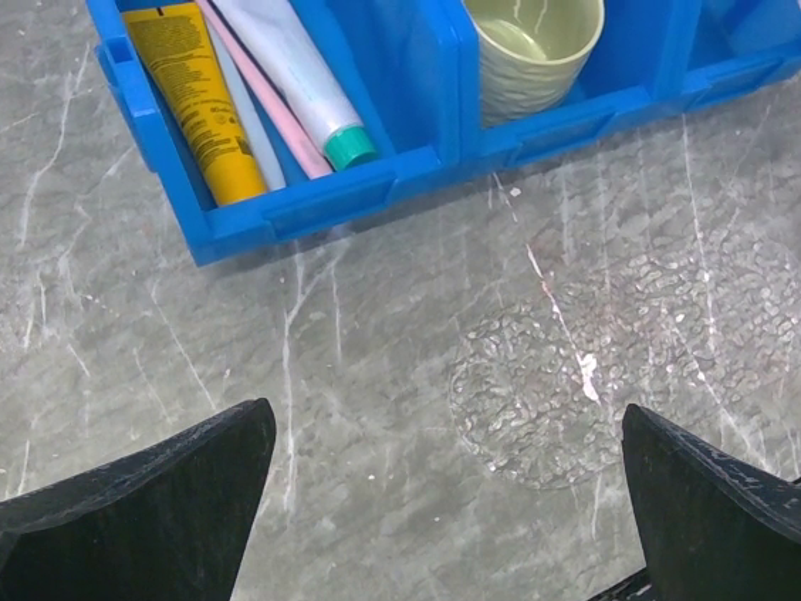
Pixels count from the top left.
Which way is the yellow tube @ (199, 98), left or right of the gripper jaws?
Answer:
The yellow tube @ (199, 98)? left.
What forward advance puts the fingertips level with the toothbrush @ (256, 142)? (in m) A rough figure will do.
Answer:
Roughly 0.24 m.
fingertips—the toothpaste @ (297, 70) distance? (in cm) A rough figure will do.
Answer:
Looks like 30 cm.
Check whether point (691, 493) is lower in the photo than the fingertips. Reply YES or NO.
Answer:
YES.
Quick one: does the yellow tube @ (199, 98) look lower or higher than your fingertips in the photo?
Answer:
The yellow tube @ (199, 98) is higher in the photo.
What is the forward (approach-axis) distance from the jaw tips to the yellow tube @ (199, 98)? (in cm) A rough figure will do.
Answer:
Still 24 cm.
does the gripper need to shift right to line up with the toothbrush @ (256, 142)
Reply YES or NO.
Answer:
NO
